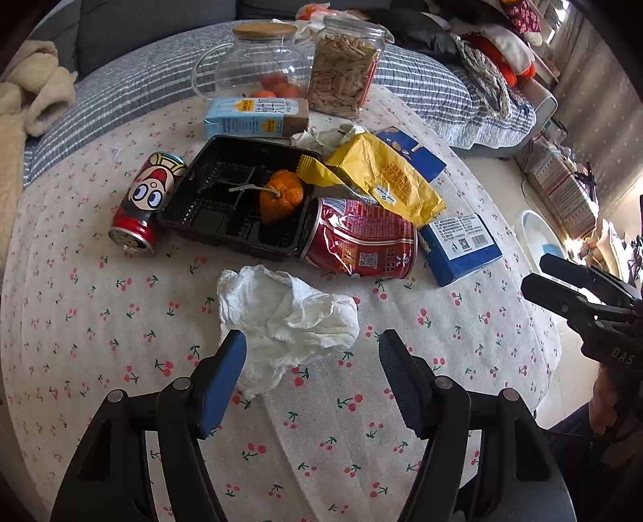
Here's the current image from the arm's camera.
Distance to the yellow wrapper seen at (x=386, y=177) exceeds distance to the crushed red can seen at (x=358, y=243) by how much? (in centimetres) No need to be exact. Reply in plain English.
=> 3 centimeters.
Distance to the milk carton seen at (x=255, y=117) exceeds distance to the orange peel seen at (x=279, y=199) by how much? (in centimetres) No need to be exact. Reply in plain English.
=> 4 centimeters.
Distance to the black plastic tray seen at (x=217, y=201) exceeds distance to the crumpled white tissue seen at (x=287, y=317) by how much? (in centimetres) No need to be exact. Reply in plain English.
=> 5 centimeters.
